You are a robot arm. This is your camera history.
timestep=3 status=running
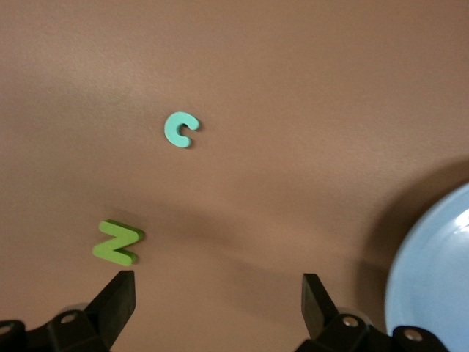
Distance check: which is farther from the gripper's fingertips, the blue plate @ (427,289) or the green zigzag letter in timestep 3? blue plate
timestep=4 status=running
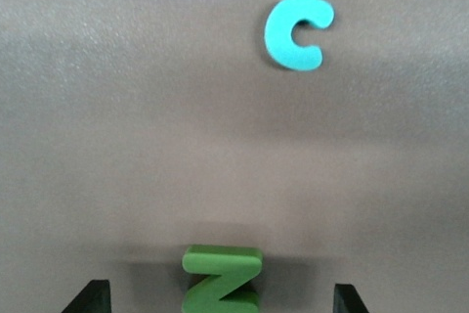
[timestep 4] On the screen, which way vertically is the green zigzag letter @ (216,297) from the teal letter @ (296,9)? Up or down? down
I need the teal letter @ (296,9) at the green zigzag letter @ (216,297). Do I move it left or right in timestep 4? left
